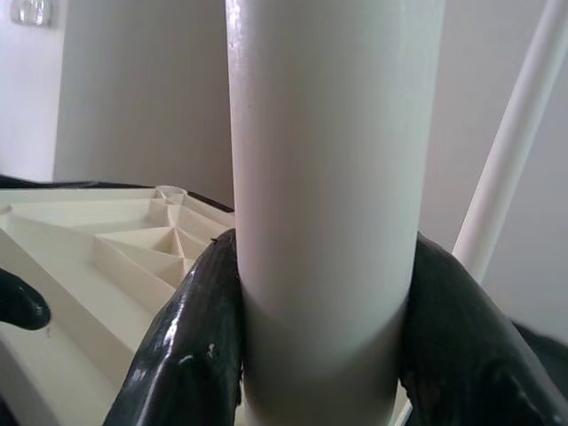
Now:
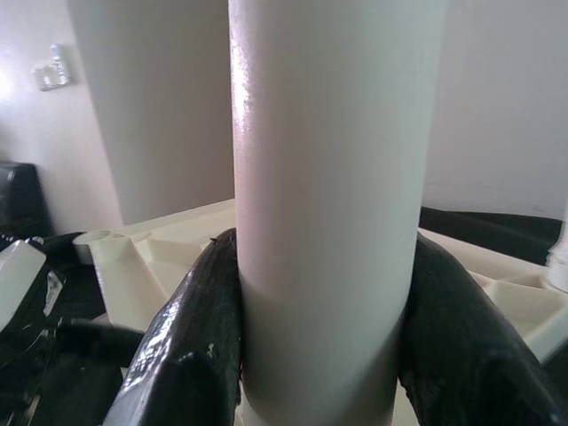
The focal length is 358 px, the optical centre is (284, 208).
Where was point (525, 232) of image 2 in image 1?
hidden
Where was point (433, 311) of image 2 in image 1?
on the gripper
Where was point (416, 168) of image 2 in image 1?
on the gripper
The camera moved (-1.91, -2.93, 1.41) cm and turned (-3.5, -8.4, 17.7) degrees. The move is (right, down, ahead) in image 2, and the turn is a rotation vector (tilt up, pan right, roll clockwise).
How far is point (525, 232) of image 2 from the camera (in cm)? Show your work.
Same point in image 1: hidden, so can't triangulate
Depth ~ 43.6 cm
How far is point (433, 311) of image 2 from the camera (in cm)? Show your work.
Same point in image 1: it moves with the camera, so can't triangulate
Depth ~ 6.2 cm
